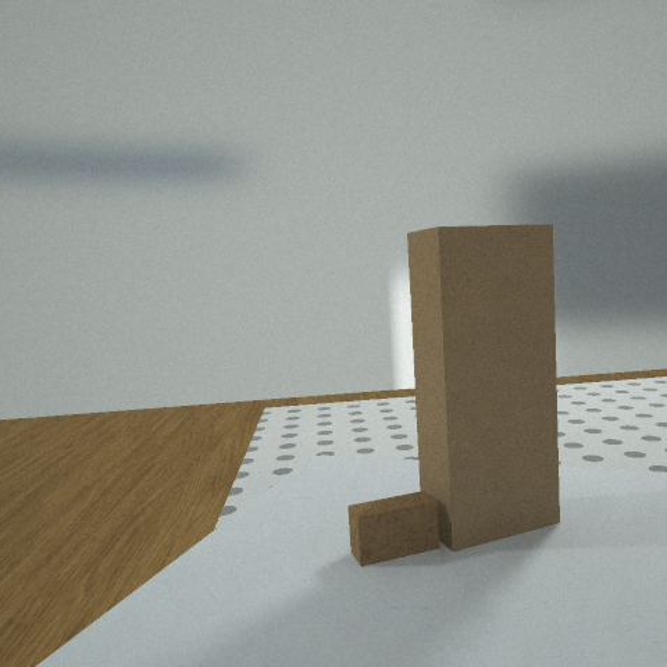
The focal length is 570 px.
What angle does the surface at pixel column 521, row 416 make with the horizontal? 90°
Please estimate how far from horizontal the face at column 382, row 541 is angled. 90°
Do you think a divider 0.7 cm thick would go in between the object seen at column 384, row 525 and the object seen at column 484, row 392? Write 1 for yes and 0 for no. 0
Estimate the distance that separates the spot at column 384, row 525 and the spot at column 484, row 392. 13.1 cm
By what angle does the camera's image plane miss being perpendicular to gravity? 84°
